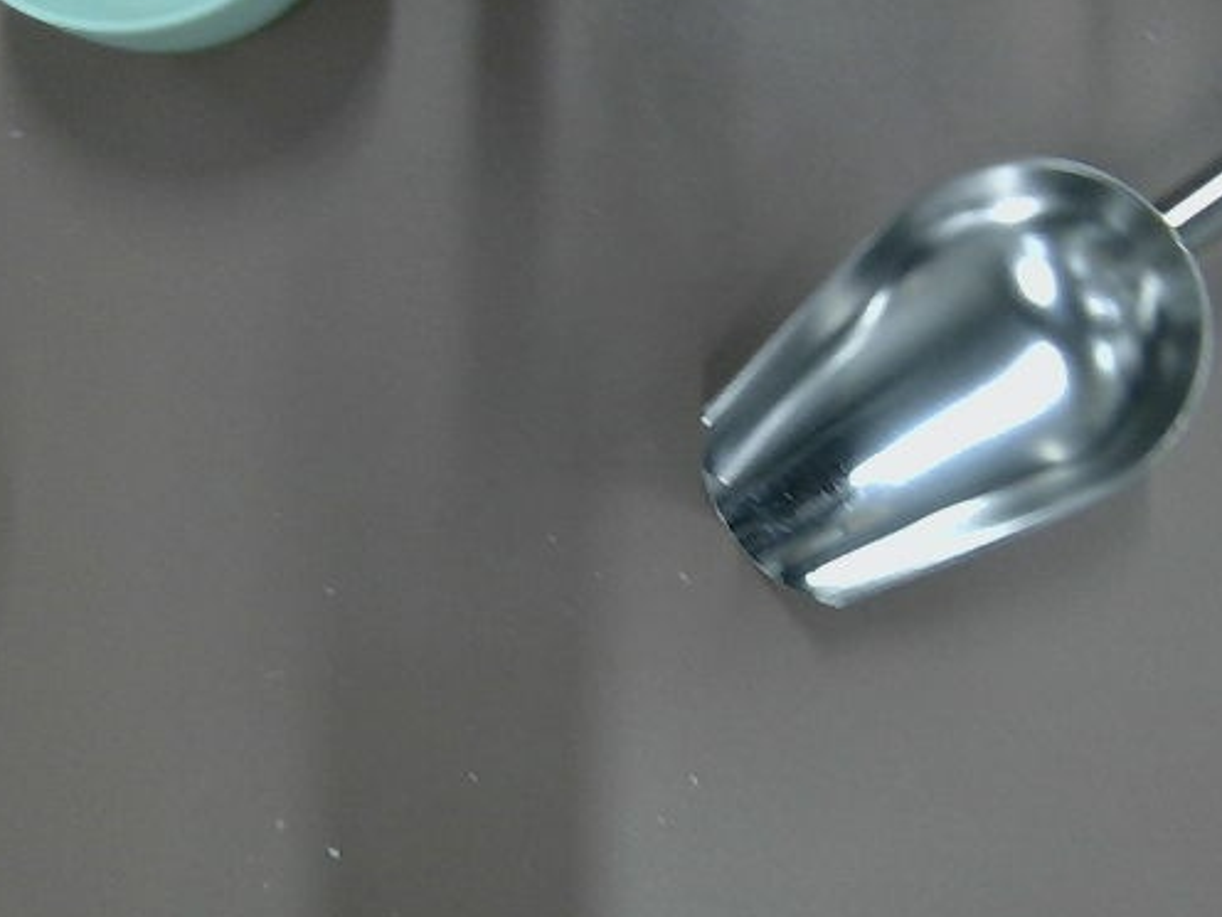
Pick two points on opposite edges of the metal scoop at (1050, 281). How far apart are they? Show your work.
Actual size ≈ 9.4 cm
Opposite edges: (1002, 163), (1130, 476)
Apparent size = √((1130 − 1002)² + (476 − 163)²) = 338 px
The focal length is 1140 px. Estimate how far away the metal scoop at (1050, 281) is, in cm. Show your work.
Distance from the camera = focal length × actual size / apparent size = 1140 × 9.4 / 338 = 31.7 cm
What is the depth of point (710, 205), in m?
0.36
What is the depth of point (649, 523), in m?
0.36
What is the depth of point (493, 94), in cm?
37.3
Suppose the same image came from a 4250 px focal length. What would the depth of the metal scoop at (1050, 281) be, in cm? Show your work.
Distance from the camera = focal length × actual size / apparent size = 4250 × 9.4 / 338 = 118.2 cm
